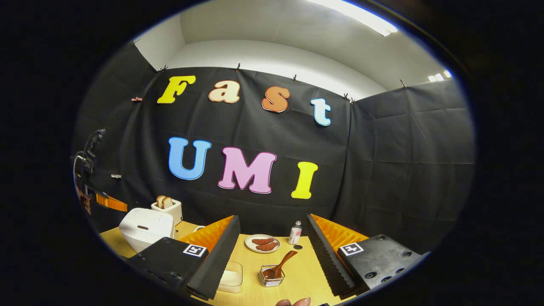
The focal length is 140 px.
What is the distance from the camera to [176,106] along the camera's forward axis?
2.403 ft

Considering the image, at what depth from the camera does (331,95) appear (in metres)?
1.13

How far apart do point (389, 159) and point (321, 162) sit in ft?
1.77

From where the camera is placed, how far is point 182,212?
0.76 m

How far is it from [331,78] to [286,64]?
0.63m

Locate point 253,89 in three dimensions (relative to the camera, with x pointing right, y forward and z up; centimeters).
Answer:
(-15.2, 94.8, 59.0)

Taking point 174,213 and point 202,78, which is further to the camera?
point 202,78

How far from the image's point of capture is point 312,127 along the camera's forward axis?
3.368ft

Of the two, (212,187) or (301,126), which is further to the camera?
(301,126)

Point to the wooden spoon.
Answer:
(276,270)

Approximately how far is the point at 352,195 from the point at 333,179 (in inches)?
8.96

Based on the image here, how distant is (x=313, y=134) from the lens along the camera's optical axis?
3.349 feet

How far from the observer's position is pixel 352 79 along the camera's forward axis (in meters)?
1.41

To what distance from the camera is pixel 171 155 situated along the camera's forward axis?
75.6 centimetres

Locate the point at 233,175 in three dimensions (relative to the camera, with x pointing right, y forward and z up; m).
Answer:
(-0.265, 0.867, -0.144)

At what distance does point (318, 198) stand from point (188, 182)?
3.158 feet

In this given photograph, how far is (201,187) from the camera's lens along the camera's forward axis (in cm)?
81.1

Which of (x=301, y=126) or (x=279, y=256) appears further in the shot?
(x=301, y=126)
